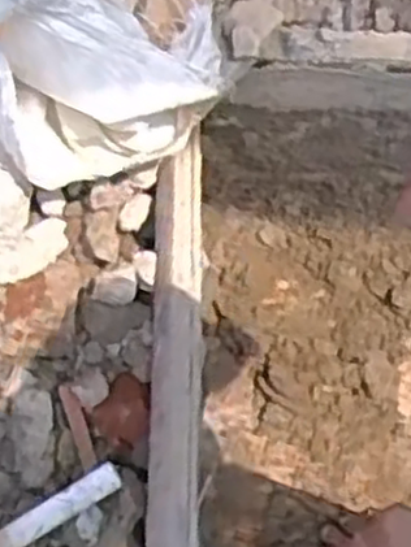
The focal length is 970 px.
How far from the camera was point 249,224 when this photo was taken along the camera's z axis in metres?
1.22

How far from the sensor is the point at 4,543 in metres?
0.94

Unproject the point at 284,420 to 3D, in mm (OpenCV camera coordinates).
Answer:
(93, 175, 1163)

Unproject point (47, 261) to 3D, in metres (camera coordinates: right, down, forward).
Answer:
(-0.148, -0.011, 0.896)

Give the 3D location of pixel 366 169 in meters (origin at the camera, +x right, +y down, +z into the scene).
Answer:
(0.197, -0.128, 1.202)

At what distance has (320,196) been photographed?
1230 mm

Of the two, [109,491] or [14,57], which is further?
[109,491]

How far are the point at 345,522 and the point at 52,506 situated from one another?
0.38 meters

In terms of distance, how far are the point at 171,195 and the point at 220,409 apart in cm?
33.0

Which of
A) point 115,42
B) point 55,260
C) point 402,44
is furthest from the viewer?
point 402,44

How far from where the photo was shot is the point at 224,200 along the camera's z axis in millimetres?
1218

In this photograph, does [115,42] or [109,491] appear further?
[109,491]

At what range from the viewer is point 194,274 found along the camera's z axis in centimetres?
91.0

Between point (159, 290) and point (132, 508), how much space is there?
0.21m

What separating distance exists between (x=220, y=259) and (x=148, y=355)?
0.979 ft

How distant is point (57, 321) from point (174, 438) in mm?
160

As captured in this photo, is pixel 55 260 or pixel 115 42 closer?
pixel 115 42

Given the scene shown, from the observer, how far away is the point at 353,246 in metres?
1.23

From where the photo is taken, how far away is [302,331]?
1196 millimetres

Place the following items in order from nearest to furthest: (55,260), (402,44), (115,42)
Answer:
(115,42) < (55,260) < (402,44)

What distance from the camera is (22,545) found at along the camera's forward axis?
0.93m

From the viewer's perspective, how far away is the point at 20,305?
35.33 inches

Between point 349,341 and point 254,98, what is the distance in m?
0.33
